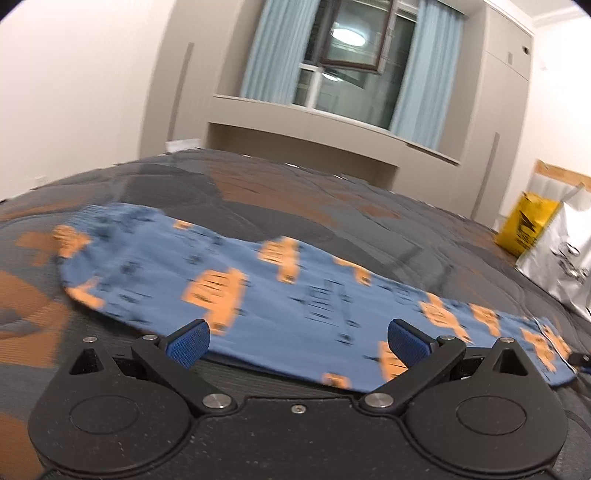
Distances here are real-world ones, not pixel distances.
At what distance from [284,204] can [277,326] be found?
0.429 m

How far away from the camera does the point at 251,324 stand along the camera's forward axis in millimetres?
199

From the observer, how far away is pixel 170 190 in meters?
0.510

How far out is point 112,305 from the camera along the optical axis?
0.167 meters

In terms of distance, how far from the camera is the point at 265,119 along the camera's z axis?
5.513 ft

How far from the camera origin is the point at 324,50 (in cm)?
199.6

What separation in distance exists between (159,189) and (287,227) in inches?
11.02

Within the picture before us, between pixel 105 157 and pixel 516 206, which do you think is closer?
pixel 516 206

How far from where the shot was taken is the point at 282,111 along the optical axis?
1.658m

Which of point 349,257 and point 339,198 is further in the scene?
point 339,198

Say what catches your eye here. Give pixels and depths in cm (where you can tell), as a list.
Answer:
- window [351, 59]
- grey quilted bedspread [369, 207]
- yellow bag [525, 229]: 74.0 cm
- blue pants [296, 295]: 25.5 cm

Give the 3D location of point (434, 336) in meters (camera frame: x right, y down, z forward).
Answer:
(0.137, 0.084, 0.250)

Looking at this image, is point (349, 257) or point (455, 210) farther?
point (455, 210)

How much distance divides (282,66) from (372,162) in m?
1.106

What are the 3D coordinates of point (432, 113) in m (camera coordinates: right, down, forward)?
(1.153, -1.231, 1.990)

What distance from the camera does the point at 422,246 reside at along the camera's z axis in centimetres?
59.0

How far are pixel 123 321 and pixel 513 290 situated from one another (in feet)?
2.272

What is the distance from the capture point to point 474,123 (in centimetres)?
159.9
